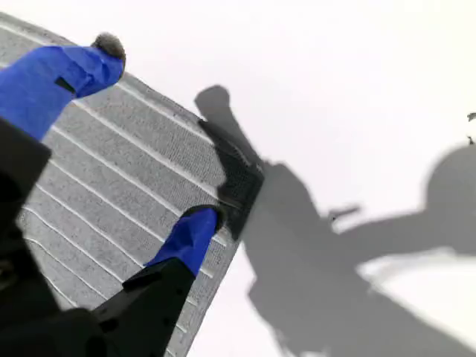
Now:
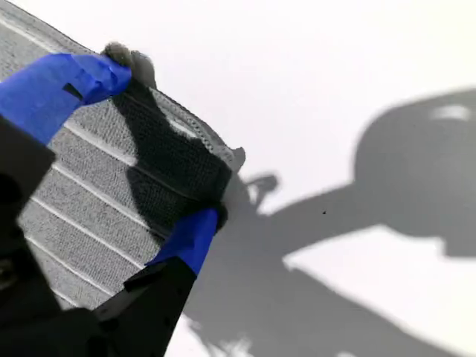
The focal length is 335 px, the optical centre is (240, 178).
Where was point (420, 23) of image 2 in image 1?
[406, 61]
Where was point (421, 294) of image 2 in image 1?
[422, 291]
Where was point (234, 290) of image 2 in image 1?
[260, 284]
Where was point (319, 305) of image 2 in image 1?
[333, 299]
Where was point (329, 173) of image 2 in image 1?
[337, 183]
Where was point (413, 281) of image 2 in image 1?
[414, 279]
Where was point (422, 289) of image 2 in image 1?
[423, 286]
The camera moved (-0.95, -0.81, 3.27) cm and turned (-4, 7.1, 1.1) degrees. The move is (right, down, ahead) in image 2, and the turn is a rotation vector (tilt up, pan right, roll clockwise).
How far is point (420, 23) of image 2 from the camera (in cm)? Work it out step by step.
Same point in image 1: (406, 61)
Lens distortion: small
With the camera's turn undone = (406, 61) rotated by (4, -7.1, -1.1) degrees = (358, 38)
Disparity in x = 358 - 420 = -62 px
Pixels from centre = 358 - 240 = 118 px
Depth = (focal length * move right - pixels from centre * move ahead) / disparity = (335 * (-0.95) - 118 * 3.27) / (-62) = (-318.25 - 385.86) / (-62) = -704.11 / (-62) = 11.4 cm
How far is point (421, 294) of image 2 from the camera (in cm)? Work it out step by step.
Same point in image 1: (422, 291)
Lens distortion: small
With the camera's turn undone = (422, 291) rotated by (4, -7.1, -1.1) degrees = (370, 257)
Disparity in x = 370 - 421 = -51 px
Pixels from centre = 370 - 240 = 130 px
Depth = (focal length * move right - pixels from centre * move ahead) / disparity = (335 * (-0.95) - 130 * 3.27) / (-51) = (-318.25 - 425.1) / (-51) = -743.35 / (-51) = 14.6 cm
